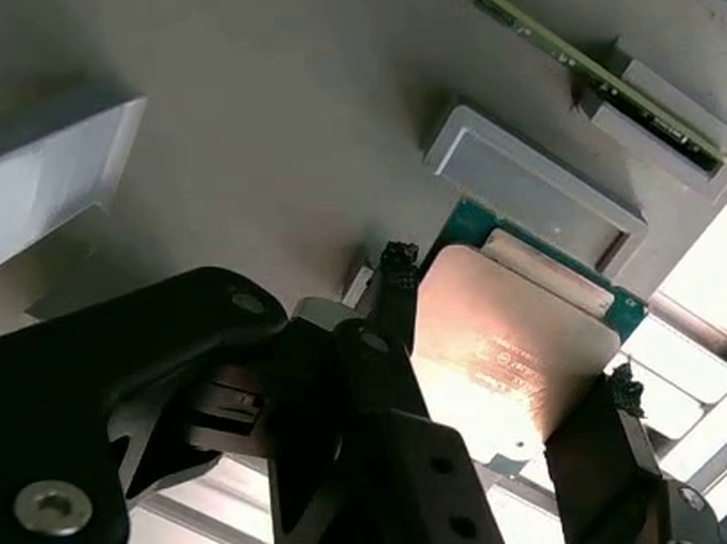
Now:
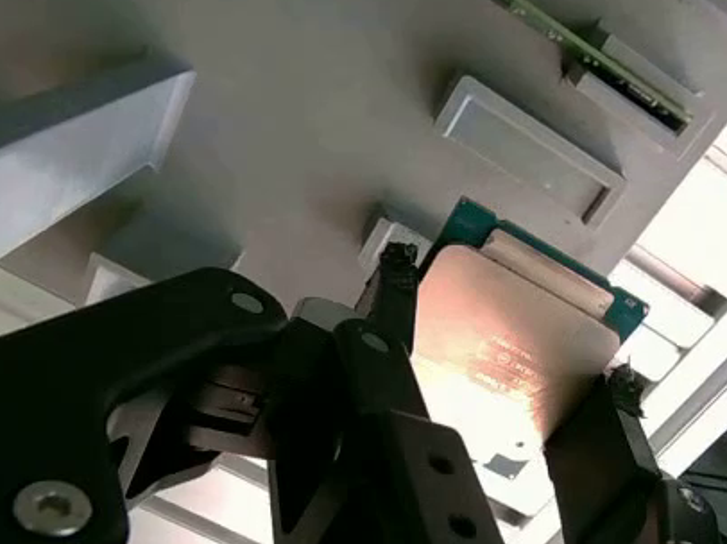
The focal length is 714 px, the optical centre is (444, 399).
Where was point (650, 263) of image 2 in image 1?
[672, 311]
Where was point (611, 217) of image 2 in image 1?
[629, 266]
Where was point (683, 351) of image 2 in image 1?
[707, 407]
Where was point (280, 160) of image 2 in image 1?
[247, 198]
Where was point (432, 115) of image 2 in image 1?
[421, 149]
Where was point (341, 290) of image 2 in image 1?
hidden
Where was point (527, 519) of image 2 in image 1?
out of view
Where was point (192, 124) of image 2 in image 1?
[145, 158]
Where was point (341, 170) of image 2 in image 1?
[317, 210]
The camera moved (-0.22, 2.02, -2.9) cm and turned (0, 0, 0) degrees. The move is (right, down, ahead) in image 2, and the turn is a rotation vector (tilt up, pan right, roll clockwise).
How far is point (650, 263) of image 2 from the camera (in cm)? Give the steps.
Match in image 1: (672, 311)
Lens distortion: small
Corrected for the turn = (672, 311) rotated by (0, 0, 0) degrees = (672, 311)
Disparity in y = 311 - 263 = 48 px
Pixels from centre = 311 - 399 = -88 px
Depth = (focal length × move down - pixels from centre × move ahead) / disparity = (714 × 2.02 - (-88) × (-2.9)) / 48 = (1442.28 - 255.2) / 48 = 1187.08 / 48 = 24.7 cm
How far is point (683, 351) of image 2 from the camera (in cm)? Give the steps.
Match in image 1: (707, 407)
Lens distortion: small
Corrected for the turn = (707, 407) rotated by (0, 0, 0) degrees = (707, 407)
Disparity in y = 407 - 351 = 56 px
Pixels from centre = 407 - 399 = 8 px
Depth = (focal length × move down - pixels from centre × move ahead) / disparity = (714 × 2.02 - 8 × (-2.9)) / 56 = (1442.28 - (-23.2)) / 56 = 1465.48 / 56 = 26.2 cm
